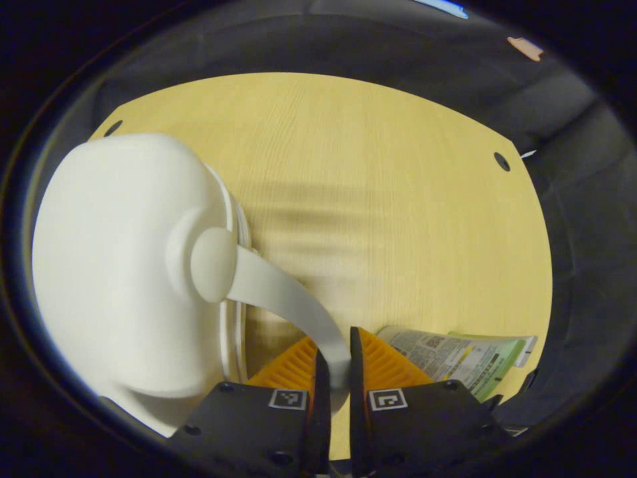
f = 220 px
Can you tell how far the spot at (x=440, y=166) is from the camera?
I'd estimate 26.3 cm.
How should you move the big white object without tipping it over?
Grip its handle firmly and lift it slowly, keeping it level.
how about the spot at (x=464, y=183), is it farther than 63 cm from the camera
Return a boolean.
False
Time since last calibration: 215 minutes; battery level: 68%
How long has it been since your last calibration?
215 minutes
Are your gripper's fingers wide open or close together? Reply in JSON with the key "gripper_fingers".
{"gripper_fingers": "close together"}
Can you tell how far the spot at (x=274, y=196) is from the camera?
22.1 cm from the camera.
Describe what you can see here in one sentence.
A gripper with orange-sided fingers is at the curved handle of a large, rounded white object on a light wooden table, with a green and white printed packet nearby and dark fabric around the table.
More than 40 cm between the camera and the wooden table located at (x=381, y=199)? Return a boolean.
False
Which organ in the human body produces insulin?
The pancreas
